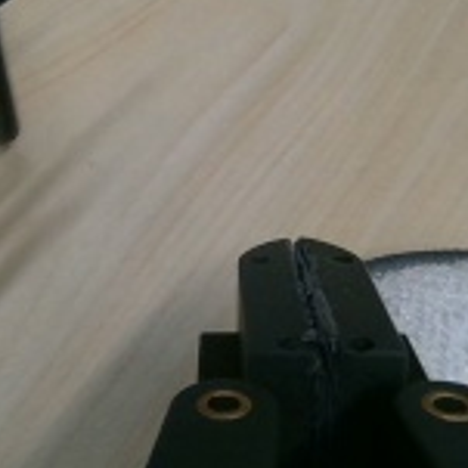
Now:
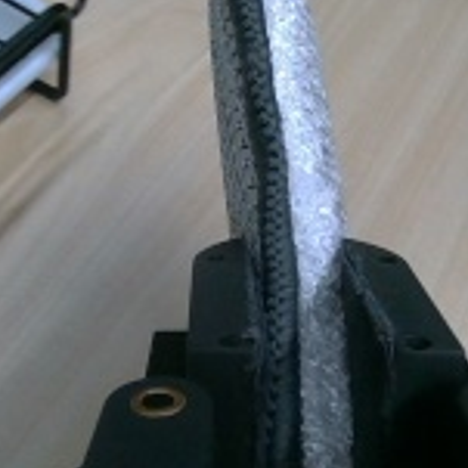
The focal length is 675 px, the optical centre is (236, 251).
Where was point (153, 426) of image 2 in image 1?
on the gripper
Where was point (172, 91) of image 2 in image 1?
[215, 113]
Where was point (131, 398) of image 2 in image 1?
on the gripper
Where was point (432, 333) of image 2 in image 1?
on the gripper
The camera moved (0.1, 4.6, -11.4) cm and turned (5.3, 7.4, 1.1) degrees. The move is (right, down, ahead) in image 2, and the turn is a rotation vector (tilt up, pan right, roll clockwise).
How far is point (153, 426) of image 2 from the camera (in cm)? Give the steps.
Same point in image 1: it moves with the camera, so can't triangulate
Estimated depth: about 6.8 cm
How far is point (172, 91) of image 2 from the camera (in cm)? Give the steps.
Same point in image 1: (215, 113)
Lens distortion: small
Without the rotation = (215, 113) rotated by (-5.3, -7.4, -1.1) degrees = (126, 177)
Parallax in y = 177 - 91 = 86 px
Pixels from centre = 177 - 251 = -74 px
Depth = (focal length * move down - pixels from centre * move ahead) / parallax = (675 * 4.6 - (-74) * (-11.4)) / 86 = (3105 - 843.6) / 86 = 2261.4 / 86 = 26.3 cm
